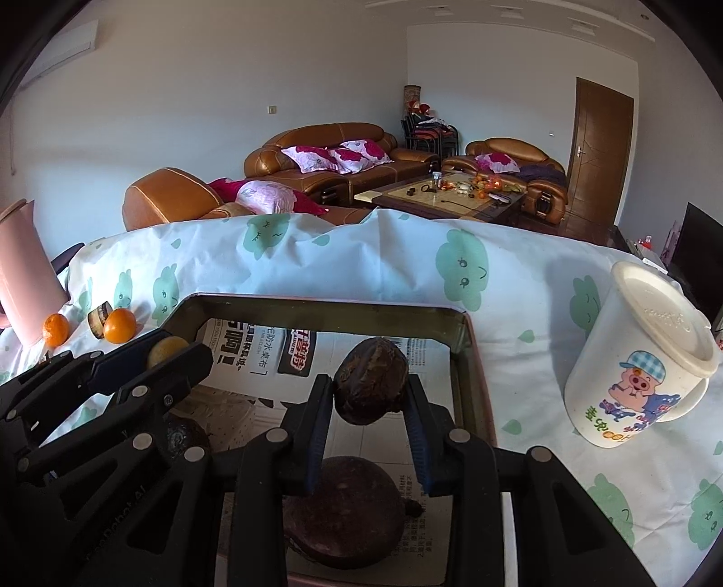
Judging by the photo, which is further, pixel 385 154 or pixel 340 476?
pixel 385 154

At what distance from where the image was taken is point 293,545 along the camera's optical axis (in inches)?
3.00

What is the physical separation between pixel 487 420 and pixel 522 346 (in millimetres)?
113

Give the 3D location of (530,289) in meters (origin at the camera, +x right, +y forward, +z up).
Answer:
(0.132, 0.193, 0.017)

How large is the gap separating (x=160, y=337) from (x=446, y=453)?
147mm

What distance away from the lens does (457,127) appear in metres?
3.31

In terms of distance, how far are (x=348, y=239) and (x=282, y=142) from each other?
2603mm

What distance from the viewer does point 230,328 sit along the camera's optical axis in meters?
0.20

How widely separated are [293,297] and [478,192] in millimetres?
1839

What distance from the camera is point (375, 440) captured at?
144 mm

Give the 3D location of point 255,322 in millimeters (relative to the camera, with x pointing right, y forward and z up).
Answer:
(-81, 195, -8)

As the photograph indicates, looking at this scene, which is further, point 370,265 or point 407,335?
point 370,265

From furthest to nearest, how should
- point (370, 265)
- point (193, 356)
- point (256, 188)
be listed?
1. point (256, 188)
2. point (370, 265)
3. point (193, 356)

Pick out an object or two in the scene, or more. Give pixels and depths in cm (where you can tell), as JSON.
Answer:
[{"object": "pink jug", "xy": [23, 270]}, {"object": "lidded cartoon mug", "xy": [641, 356]}, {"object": "dark brown wrinkled fruit", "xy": [370, 388], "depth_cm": 9.8}]

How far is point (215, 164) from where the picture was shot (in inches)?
77.15

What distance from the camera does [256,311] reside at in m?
0.19

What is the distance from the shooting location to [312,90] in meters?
2.29

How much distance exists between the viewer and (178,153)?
162.8 centimetres
